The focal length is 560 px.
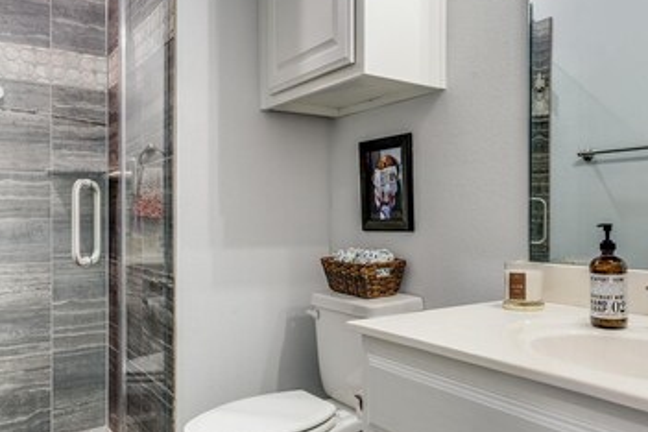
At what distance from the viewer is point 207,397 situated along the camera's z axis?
2021mm

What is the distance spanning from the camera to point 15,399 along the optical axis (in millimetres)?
2073

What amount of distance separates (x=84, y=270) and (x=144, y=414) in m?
0.58

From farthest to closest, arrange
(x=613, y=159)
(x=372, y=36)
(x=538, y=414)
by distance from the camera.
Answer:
(x=372, y=36)
(x=613, y=159)
(x=538, y=414)

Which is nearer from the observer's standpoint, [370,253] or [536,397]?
[536,397]

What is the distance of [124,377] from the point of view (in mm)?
2097

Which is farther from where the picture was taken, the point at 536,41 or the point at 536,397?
the point at 536,41

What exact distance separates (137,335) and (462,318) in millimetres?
1377

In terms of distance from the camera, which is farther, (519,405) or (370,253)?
(370,253)

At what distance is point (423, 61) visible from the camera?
1.69m

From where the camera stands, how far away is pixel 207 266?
6.70 ft

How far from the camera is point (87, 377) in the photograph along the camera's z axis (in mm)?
2002

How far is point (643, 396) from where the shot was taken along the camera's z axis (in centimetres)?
64

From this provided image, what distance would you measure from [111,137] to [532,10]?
58.6 inches

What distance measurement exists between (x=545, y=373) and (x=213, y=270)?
1476 millimetres

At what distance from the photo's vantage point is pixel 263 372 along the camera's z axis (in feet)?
7.02

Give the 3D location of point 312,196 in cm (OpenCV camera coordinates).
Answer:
(-3, -8, 227)

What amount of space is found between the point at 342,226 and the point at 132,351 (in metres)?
0.91

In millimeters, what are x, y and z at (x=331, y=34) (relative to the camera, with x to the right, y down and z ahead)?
(30, -554, 1701)

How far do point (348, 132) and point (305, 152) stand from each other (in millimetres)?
194

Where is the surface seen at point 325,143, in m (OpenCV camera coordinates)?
(0.02, -0.30, 2.30)

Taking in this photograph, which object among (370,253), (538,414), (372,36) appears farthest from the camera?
(370,253)

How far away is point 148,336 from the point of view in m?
2.13
